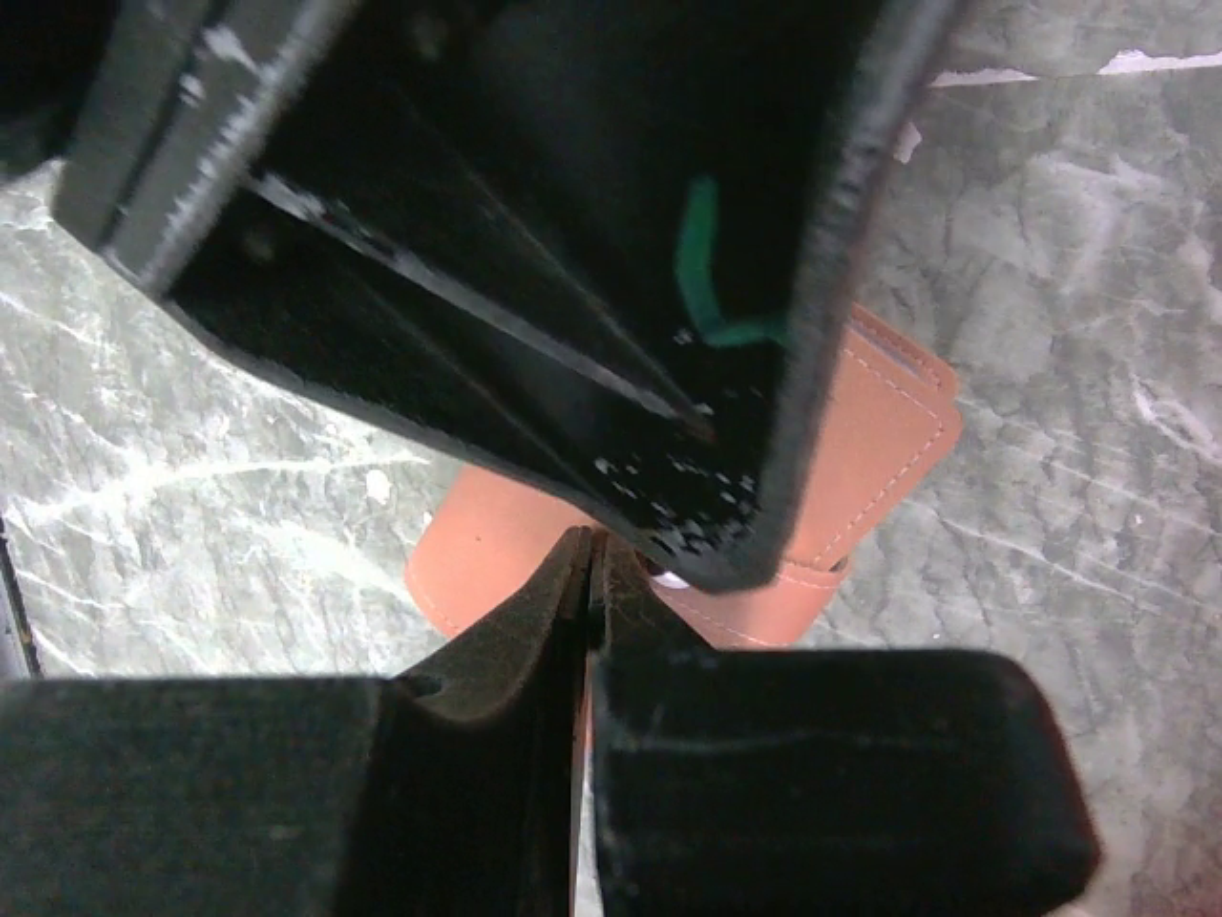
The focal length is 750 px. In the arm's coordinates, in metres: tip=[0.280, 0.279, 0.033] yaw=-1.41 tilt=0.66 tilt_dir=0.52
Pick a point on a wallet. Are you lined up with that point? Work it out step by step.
Wallet: at (892, 425)
Spot straight below the gripper: (640, 497)
Gap right in the image ≈ 0.051 m
Gap up in the image ≈ 0.027 m
Image right, in the arm's axes = (cos(yaw), sin(yaw)) = (cos(-1.41), sin(-1.41)) = (0.160, -0.987)
Image up, in the arm's axes = (-sin(yaw), cos(yaw)) = (0.987, 0.160)
Move = gap right × image right + gap up × image up = 0.051 × (0.160, -0.987) + 0.027 × (0.987, 0.160) = (0.035, -0.046) m
Goal = tip + move = (0.280, 0.279) + (0.035, -0.046) = (0.315, 0.233) m
Length of the move = √(0.035² + (-0.046)²) = 0.058 m
Lined up (within 0.02 m)? 0.058 ≥ 0.02, so no
